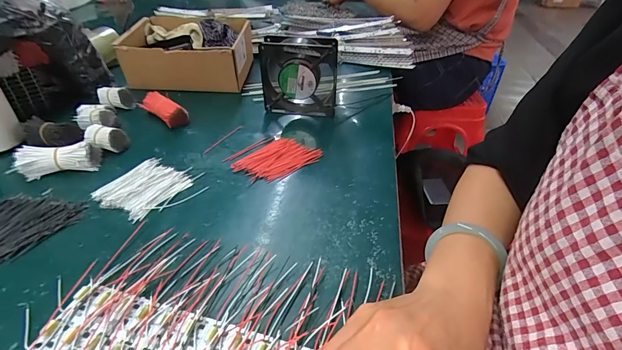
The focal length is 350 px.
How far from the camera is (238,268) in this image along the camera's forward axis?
348 mm

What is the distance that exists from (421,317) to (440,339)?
1.6cm

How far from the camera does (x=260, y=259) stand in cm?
35.7

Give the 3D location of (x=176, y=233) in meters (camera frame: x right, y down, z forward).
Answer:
(-0.147, 0.064, 0.381)

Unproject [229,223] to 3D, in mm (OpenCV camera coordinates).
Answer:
(-93, 56, 400)

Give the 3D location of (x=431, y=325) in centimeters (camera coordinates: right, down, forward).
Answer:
(7.6, 9.4, 21.7)

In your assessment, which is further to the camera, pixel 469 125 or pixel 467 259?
pixel 469 125

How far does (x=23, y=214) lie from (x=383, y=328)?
417mm

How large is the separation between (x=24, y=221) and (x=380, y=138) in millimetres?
468

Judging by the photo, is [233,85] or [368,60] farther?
[368,60]

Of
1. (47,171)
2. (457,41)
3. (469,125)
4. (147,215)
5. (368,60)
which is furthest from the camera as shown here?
(469,125)

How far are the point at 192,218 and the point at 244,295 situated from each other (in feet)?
0.408

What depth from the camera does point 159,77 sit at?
0.617 m

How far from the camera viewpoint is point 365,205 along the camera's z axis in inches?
16.63

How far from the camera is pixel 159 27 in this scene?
0.697 m

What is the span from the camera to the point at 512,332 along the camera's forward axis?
23.8 cm

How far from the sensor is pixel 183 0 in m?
1.430

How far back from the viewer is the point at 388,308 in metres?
0.232

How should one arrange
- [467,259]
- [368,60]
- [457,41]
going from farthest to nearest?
1. [457,41]
2. [368,60]
3. [467,259]

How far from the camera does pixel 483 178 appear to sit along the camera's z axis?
1.211 ft

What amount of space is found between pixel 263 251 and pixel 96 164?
28.2 cm

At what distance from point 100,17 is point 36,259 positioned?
3.396 feet

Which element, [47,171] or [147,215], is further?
[47,171]
